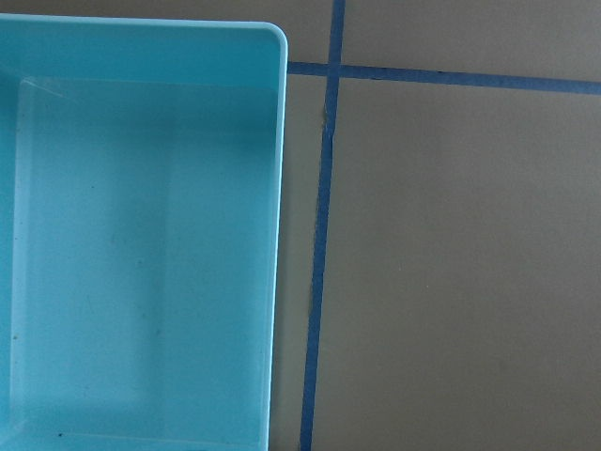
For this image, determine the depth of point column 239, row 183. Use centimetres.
37cm.
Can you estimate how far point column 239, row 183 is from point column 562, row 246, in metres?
0.28m.
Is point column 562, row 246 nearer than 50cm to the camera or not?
Yes.
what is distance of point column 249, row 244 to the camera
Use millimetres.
368mm.
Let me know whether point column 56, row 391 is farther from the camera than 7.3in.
Yes.
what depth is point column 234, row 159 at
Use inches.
14in.
